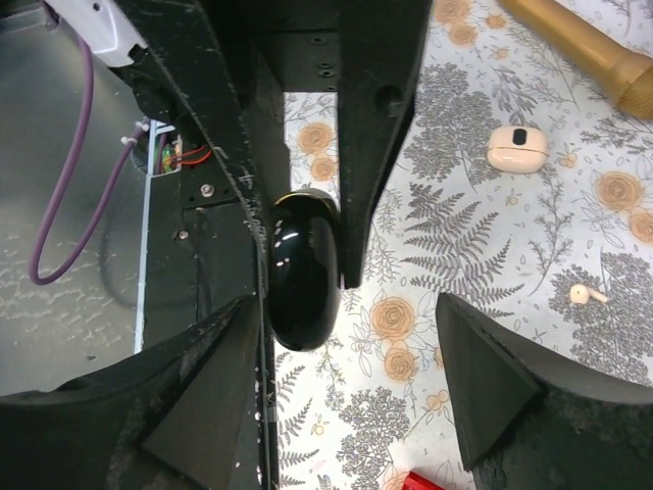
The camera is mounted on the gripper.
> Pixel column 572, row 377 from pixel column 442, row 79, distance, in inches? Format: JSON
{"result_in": 17.9}
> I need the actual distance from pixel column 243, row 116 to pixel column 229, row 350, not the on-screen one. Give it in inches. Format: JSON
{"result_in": 2.6}
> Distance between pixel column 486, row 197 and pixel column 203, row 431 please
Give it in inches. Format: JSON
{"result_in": 15.0}
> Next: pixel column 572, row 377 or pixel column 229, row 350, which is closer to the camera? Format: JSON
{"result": "pixel column 572, row 377"}
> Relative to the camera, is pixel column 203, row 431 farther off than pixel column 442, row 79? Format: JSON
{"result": false}
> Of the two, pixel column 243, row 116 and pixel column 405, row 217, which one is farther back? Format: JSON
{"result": "pixel column 405, row 217"}
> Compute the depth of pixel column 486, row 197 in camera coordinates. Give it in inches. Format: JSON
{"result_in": 16.4}
